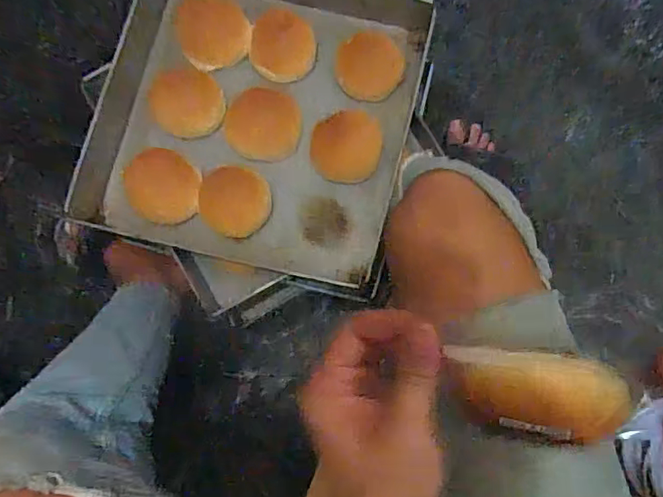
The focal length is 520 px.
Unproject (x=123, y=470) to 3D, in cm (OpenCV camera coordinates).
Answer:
(-20.2, 21.9, 52.5)

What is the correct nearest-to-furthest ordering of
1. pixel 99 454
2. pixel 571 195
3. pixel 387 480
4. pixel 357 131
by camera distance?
pixel 387 480
pixel 99 454
pixel 357 131
pixel 571 195

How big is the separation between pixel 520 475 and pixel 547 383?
5.60 inches

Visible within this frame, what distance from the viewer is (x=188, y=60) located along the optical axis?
31.57 inches

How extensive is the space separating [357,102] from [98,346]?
48.1cm

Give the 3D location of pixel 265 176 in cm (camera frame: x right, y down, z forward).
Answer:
(-8.8, -9.7, 75.5)

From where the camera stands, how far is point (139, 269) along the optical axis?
2.788ft

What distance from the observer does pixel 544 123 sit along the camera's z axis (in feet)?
3.096

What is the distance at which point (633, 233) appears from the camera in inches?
34.13

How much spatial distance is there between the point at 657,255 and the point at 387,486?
31.74 inches

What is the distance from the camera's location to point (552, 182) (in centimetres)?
94.0

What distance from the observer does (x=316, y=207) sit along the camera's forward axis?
763mm

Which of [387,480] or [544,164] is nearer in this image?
[387,480]

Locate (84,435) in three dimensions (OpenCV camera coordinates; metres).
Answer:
(-0.243, 0.187, 0.541)

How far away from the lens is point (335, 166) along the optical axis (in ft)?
2.457

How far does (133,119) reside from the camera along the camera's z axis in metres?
0.812

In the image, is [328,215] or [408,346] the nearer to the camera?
[408,346]

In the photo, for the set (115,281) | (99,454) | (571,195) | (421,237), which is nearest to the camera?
(421,237)

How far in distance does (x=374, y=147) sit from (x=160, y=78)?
32.1 cm

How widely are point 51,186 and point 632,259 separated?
35.64 inches

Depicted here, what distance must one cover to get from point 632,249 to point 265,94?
0.660 meters

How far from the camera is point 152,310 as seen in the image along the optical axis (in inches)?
29.88

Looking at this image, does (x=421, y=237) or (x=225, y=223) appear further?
(x=225, y=223)
